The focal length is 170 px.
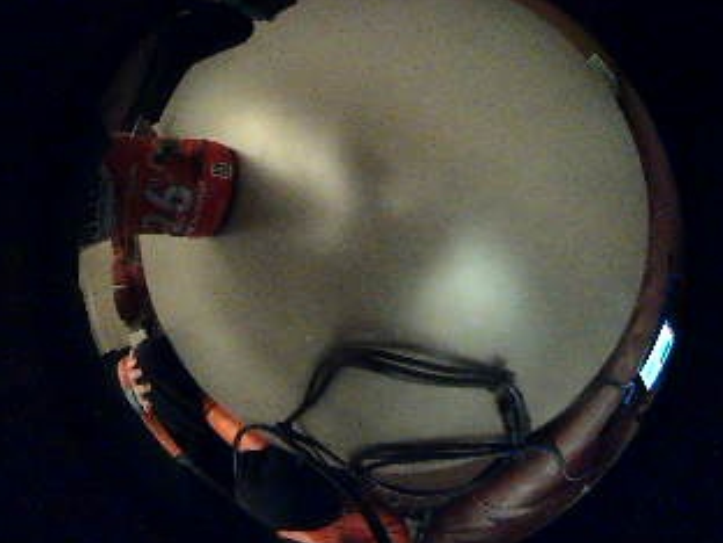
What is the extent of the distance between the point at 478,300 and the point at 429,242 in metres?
0.031

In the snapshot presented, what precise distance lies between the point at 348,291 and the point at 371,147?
0.062 m

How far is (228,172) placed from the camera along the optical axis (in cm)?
8.1

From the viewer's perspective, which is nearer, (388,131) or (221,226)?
(388,131)

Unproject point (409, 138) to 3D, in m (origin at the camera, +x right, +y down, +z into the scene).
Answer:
(0.018, -0.052, 0.056)

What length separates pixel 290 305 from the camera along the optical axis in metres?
0.089

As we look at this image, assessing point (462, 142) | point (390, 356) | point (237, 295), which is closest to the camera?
point (462, 142)

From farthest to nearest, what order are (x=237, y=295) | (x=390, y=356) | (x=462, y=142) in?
(x=237, y=295)
(x=390, y=356)
(x=462, y=142)

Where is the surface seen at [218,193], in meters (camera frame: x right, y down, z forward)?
(-0.087, -0.046, 0.081)

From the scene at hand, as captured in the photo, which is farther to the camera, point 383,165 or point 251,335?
point 251,335

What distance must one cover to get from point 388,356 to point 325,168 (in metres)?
0.088

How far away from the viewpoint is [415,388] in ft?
0.258

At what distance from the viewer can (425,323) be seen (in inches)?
2.76

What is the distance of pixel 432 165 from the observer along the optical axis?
56mm

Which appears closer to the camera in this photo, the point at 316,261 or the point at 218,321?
the point at 316,261

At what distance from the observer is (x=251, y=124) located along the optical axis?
0.251ft

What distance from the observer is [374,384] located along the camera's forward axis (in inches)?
3.36

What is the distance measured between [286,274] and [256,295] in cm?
3.0

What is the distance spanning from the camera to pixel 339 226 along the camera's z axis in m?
0.072

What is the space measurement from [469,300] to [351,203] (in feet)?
0.204

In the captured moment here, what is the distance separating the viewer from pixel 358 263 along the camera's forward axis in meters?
0.073

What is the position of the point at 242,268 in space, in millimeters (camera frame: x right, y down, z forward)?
(-74, -2, 96)

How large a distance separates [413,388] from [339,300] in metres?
0.061
